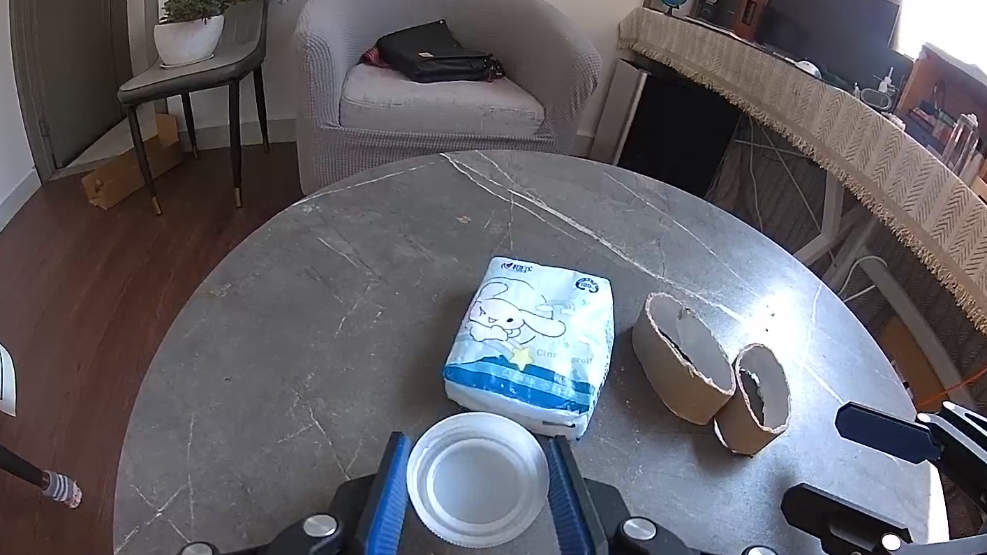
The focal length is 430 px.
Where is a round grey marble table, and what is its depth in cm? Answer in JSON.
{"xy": [286, 364], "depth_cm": 15.8}
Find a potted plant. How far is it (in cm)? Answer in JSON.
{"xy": [192, 25], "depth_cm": 72.1}
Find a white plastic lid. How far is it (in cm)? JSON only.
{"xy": [481, 496], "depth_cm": 11.8}
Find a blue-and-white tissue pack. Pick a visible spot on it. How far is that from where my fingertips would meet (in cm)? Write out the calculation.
Where the fingertips would meet: pixel (476, 448), depth ≈ 13.1 cm
Blue-and-white tissue pack: pixel (534, 350), depth ≈ 15.1 cm
Forward = object depth − fingertip depth = 15.1 − 13.1 = 2.0 cm
Right of the fingertips ≈ 2.0 cm
Down from the fingertips ≈ -3.0 cm
Straight-line distance = √(forward² + right² + down²) = √(2.0² + 2.0² + (-3.0)²) = 4.1 cm
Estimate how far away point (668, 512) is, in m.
0.138
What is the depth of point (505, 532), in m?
0.112
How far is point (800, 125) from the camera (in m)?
0.669
